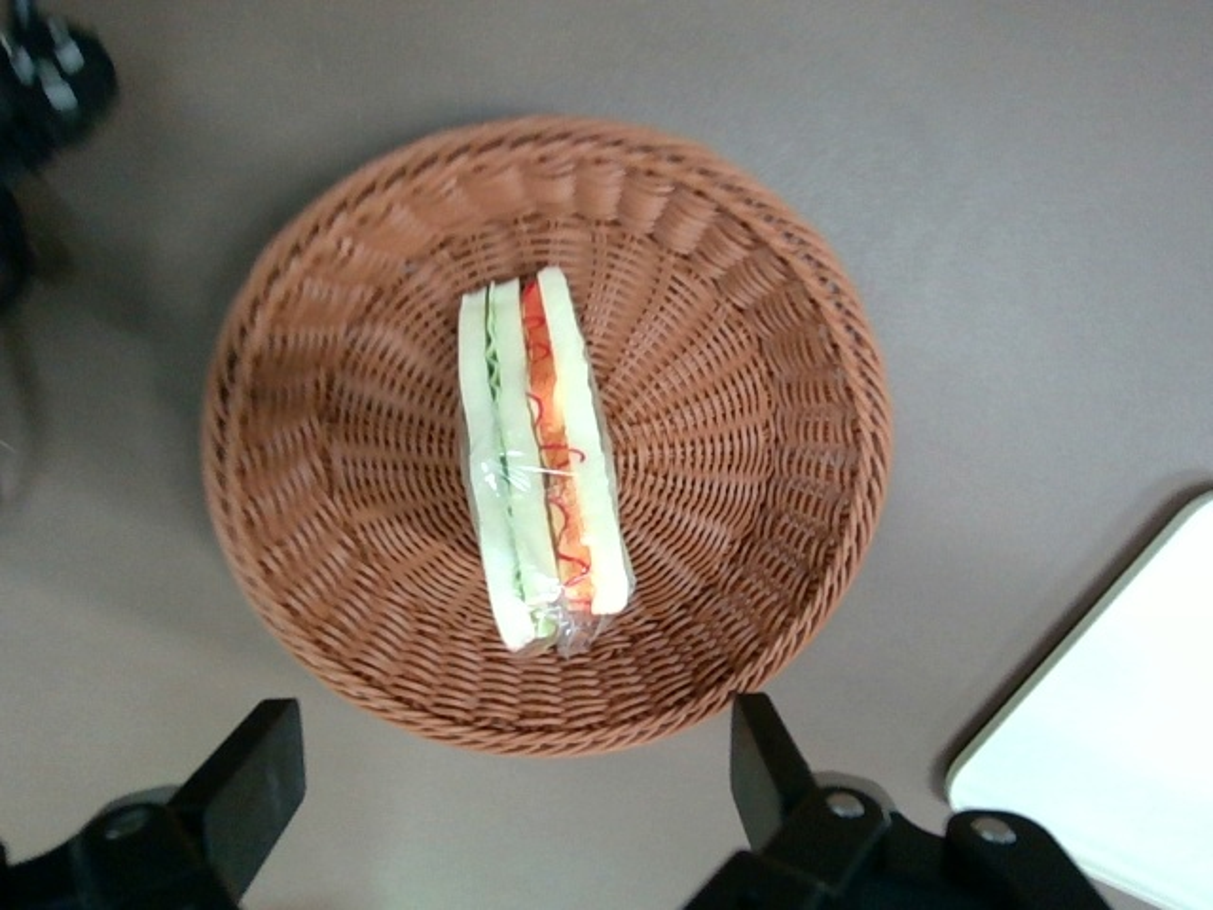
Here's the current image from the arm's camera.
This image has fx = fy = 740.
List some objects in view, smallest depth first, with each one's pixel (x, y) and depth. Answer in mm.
1. wrapped sandwich: [541, 473]; 274 mm
2. brown wicker basket: [738, 364]; 346 mm

